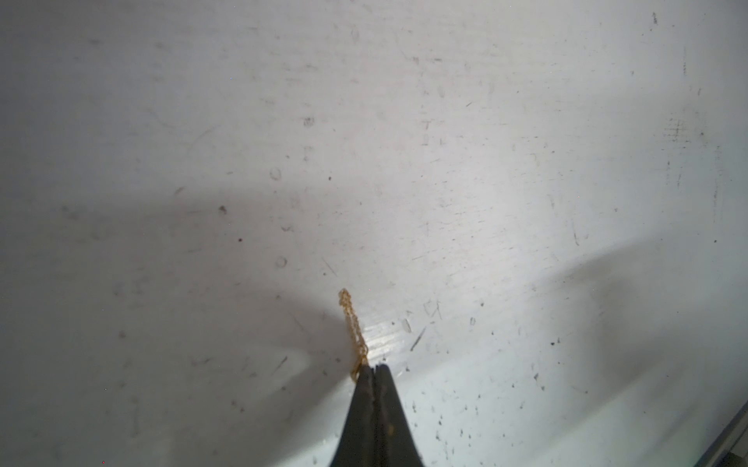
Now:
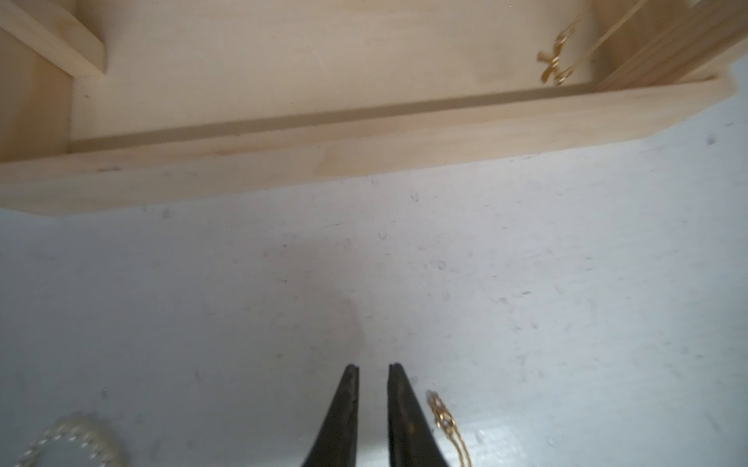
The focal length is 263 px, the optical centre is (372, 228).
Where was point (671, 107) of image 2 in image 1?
out of view
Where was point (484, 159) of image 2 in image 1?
out of view
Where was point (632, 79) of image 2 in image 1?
out of view
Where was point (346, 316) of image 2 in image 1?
[216, 18]
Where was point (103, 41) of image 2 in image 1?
out of view
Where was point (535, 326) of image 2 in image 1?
[442, 95]
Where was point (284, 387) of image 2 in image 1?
[106, 92]
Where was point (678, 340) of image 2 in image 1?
[543, 136]
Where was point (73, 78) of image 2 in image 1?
out of view
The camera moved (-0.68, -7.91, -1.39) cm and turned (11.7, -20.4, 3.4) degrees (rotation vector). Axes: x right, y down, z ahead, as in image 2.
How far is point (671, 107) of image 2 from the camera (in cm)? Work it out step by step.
Same point in image 1: out of view, so can't triangulate
Depth ~ 11.3 cm
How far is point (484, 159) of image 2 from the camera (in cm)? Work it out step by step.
Same point in image 1: out of view, so can't triangulate
Depth ~ 13.7 cm
